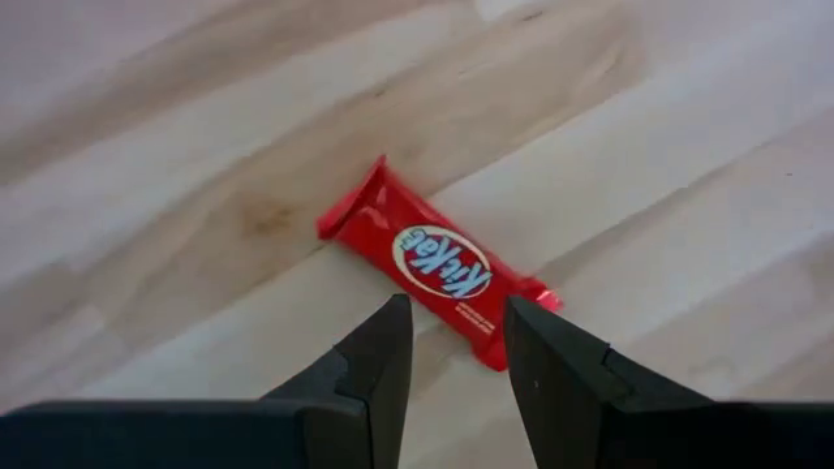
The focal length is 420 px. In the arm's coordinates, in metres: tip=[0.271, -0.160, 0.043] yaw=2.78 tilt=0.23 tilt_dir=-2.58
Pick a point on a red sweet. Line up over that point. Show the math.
Red sweet: pixel (381, 220)
Where the gripper would land: (435, 275)
Error right in the image ≈ -0.018 m
Error up in the image ≈ 0.019 m
Image right, in the arm's axes = (cos(yaw), sin(yaw)) = (cos(2.78), sin(2.78)) = (-0.935, 0.354)
Image up, in the arm's axes = (-sin(yaw), cos(yaw)) = (-0.354, -0.935)
Move = error right · image right + error up · image up = -0.018 · (-0.935, 0.354) + 0.019 · (-0.354, -0.935) = (0.010, -0.024) m
New position = tip + move = (0.271, -0.160) + (0.010, -0.024) = (0.281, -0.184) m
Length of the move = √(0.010² + (-0.024)²) = 0.026 m
Lined up before the move (within 0.02 m)? 0.026 ≥ 0.02, so no
